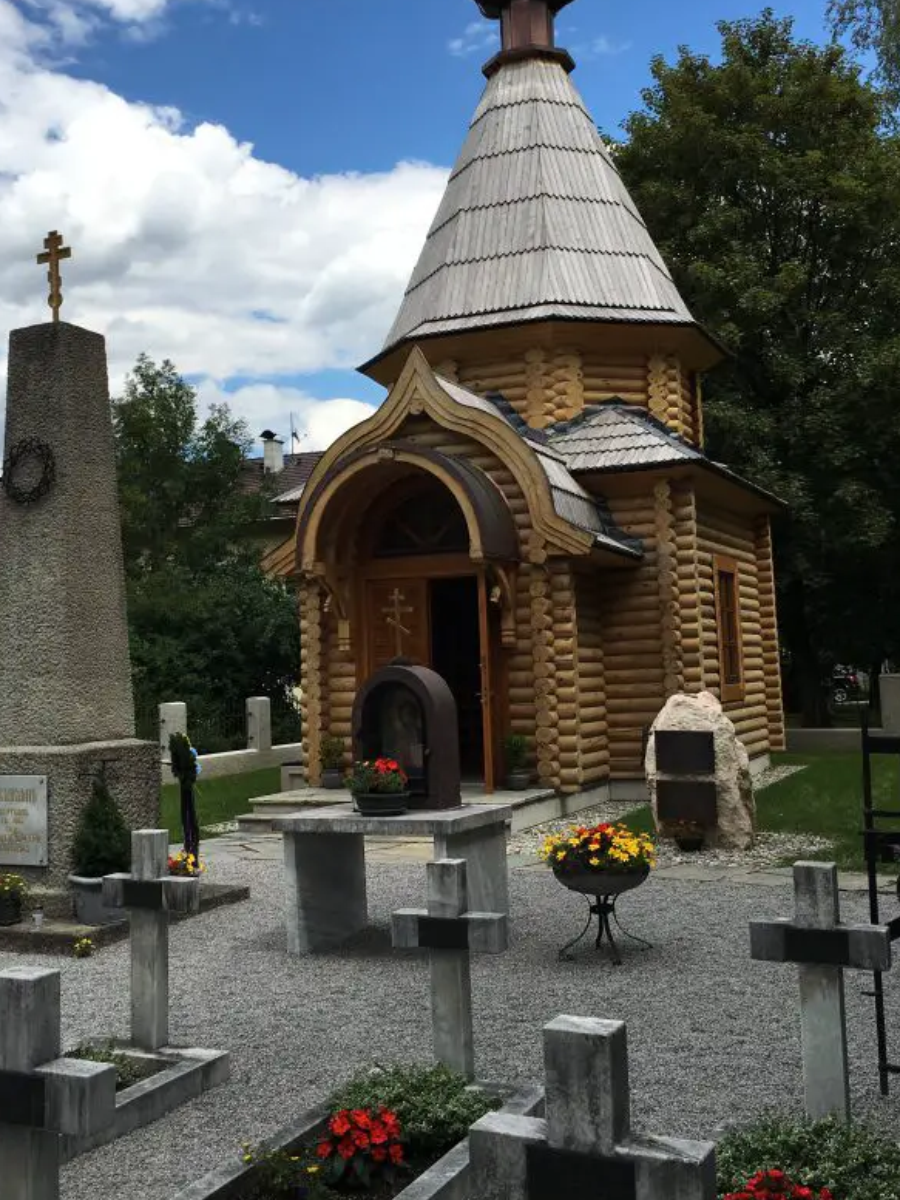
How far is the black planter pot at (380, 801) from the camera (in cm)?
868.8
